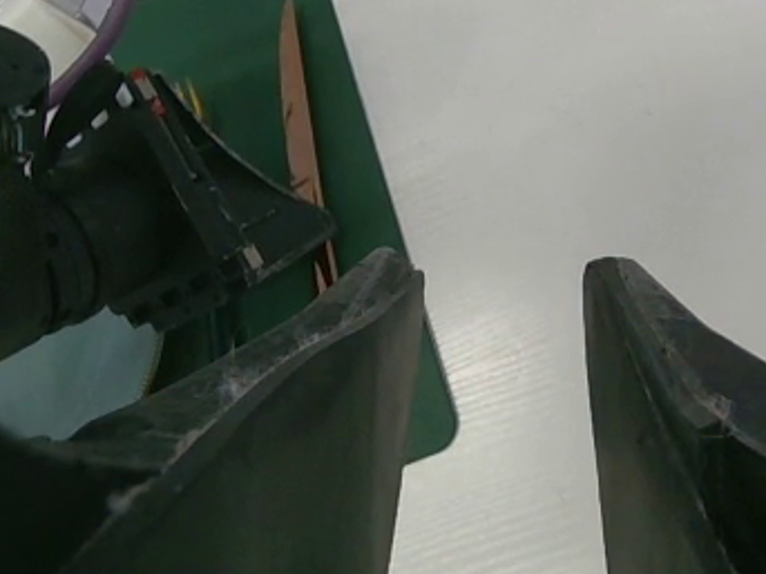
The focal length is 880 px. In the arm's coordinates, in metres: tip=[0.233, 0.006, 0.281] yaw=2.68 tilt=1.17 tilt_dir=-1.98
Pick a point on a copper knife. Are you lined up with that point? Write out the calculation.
Copper knife: pixel (298, 119)
Spot straight below the gripper: (572, 378)
Offset right in the image: about -0.143 m
Offset up in the image: about 0.133 m
Image right, in the arm's axes = (cos(yaw), sin(yaw)) = (cos(2.68), sin(2.68)) = (-0.895, 0.445)
Image up, in the arm's axes = (-sin(yaw), cos(yaw)) = (-0.445, -0.895)
Move = offset right * image right + offset up * image up = -0.143 * (-0.895, 0.445) + 0.133 * (-0.445, -0.895) = (0.069, -0.183) m
Goal = tip + move = (0.233, 0.006) + (0.069, -0.183) = (0.302, -0.177) m
Distance to move = sqrt(0.069^2 + (-0.183)^2) = 0.196 m
Lined up (within 0.02 m)? 0.196 >= 0.02, so no
